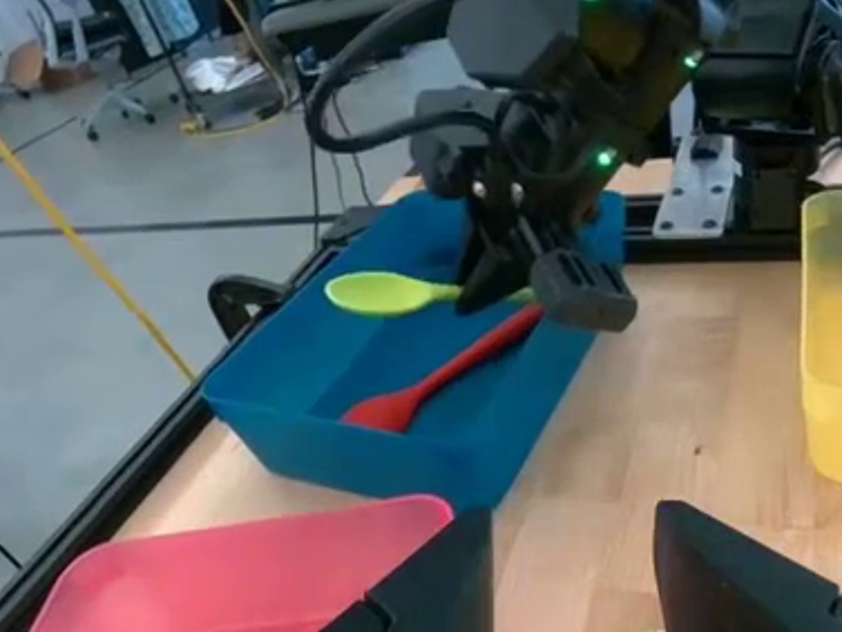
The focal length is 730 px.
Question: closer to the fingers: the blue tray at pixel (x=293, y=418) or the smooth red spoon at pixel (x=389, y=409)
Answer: The blue tray

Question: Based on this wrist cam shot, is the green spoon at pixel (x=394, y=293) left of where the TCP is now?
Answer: Yes

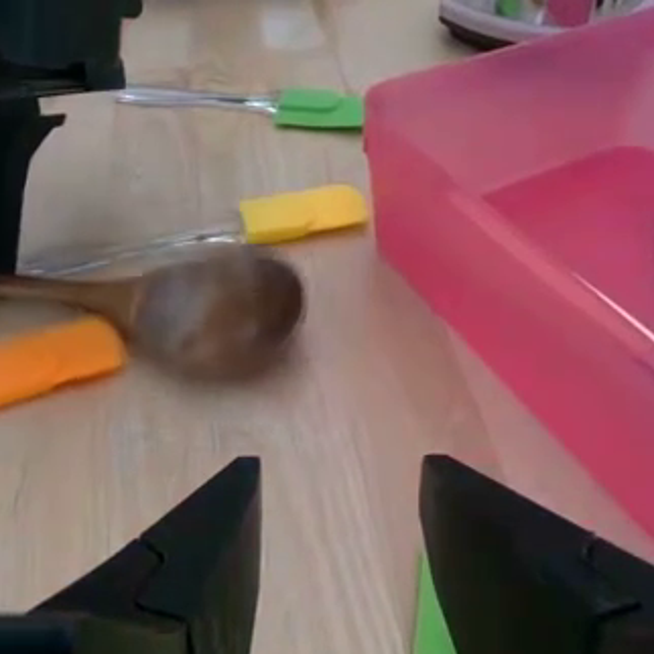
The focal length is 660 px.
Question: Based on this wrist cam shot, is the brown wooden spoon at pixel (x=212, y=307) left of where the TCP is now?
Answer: Yes

